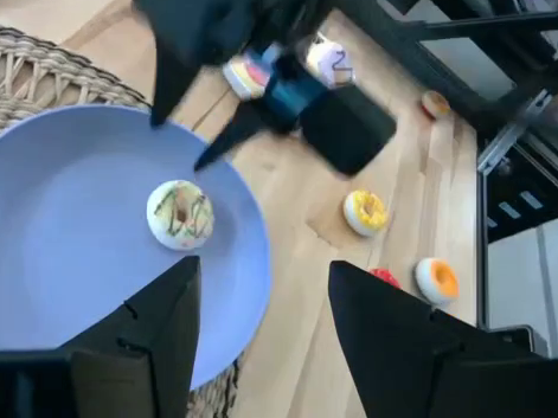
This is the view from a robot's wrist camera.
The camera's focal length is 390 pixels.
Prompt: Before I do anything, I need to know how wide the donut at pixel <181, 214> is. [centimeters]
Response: 4.8 cm.

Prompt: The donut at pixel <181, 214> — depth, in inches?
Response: 10.6 in.

